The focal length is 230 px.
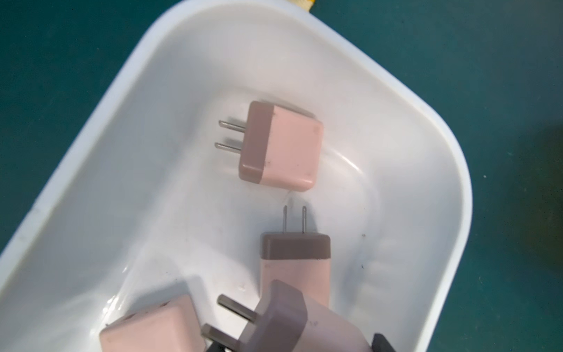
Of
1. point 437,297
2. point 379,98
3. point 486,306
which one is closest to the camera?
point 437,297

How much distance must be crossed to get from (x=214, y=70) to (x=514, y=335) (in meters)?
0.295

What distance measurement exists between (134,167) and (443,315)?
22.9cm

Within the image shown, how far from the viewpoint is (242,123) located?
0.517 feet

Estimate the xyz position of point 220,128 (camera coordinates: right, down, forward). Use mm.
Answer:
(-38, -27, 155)

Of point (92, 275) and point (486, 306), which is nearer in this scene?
point (92, 275)

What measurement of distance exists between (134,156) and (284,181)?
2.92 inches

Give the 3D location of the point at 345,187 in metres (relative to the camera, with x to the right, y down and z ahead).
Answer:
(0.046, 0.008, 0.163)

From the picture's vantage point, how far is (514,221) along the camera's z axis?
7.23 inches

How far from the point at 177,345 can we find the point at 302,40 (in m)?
0.150

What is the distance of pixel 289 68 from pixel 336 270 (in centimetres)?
12.1

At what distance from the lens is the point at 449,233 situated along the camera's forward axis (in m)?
0.107

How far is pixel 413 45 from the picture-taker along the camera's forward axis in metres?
0.188

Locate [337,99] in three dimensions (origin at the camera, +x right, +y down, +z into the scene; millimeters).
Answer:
(31, -39, 133)

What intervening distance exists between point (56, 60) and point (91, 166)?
102 millimetres

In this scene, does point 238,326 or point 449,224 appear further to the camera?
point 238,326

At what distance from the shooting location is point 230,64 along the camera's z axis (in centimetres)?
13.8

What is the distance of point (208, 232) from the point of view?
147 millimetres

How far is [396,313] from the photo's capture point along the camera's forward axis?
0.364ft

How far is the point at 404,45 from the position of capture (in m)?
0.187

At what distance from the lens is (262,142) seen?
0.437ft

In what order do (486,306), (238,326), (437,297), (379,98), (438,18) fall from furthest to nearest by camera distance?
(438,18)
(486,306)
(238,326)
(379,98)
(437,297)
